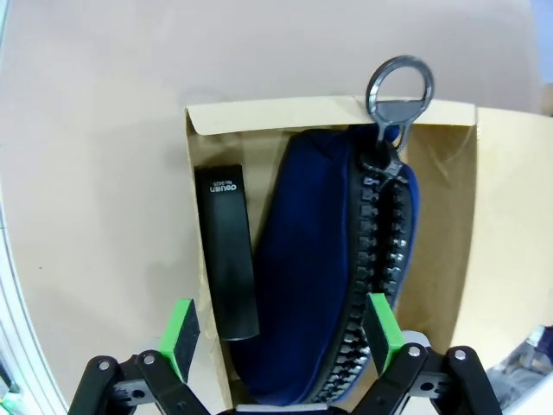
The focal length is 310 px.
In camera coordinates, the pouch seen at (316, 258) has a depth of 182 mm.
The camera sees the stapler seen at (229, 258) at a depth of 194 mm.
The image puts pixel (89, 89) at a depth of 193 mm.
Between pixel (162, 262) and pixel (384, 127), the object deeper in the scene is pixel (162, 262).
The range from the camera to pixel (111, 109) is 201 mm.
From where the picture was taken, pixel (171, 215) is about 231 mm away.
